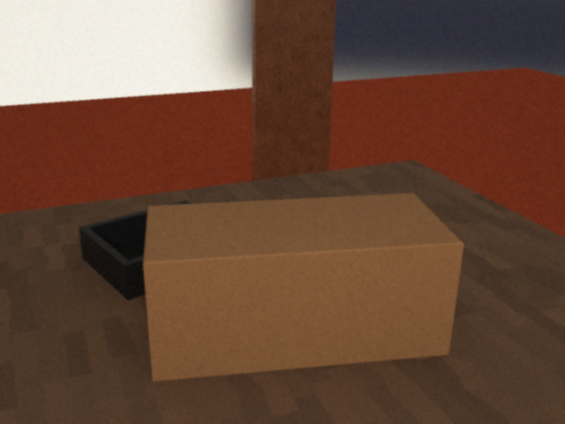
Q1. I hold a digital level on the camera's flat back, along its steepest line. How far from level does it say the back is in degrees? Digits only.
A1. 67

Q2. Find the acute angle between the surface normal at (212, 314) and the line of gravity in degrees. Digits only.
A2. 90

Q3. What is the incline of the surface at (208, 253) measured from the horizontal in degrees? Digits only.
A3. 1

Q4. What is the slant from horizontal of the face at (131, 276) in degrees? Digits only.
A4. 90

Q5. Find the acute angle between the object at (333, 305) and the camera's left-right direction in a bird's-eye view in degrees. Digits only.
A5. 9

